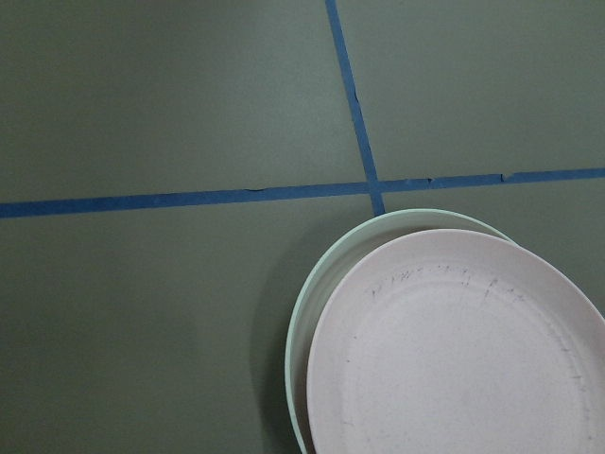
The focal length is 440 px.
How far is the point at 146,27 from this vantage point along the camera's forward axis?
36.9 cm

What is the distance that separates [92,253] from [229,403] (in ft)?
0.45

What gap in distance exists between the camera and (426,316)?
31.4 cm

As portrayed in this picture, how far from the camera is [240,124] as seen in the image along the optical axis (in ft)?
1.19

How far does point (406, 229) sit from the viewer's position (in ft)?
1.08

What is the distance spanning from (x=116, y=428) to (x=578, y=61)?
559mm

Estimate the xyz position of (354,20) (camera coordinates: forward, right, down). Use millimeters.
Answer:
(423, 49, -201)

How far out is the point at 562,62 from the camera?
0.47m

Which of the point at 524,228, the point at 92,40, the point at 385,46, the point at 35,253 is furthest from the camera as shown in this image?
the point at 385,46

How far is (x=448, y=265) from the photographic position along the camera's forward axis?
321 mm

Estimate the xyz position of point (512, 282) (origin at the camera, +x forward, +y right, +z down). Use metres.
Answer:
(0.328, 0.157, 0.039)

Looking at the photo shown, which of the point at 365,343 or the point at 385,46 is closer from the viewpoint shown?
the point at 365,343

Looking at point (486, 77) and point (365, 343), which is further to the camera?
point (486, 77)

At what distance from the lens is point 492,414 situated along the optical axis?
30.1cm

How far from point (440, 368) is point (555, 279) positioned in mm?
111

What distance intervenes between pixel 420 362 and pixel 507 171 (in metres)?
0.21

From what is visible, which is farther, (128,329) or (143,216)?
(143,216)

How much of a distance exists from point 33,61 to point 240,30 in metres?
0.17

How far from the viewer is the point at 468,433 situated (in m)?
0.29

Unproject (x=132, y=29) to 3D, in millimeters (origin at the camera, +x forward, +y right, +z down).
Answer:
(365, -142, -166)

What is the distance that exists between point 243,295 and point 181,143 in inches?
5.11

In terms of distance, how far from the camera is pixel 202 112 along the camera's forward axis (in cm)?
35.8

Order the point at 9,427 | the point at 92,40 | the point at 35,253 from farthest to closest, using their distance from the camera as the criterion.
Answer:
the point at 92,40
the point at 35,253
the point at 9,427
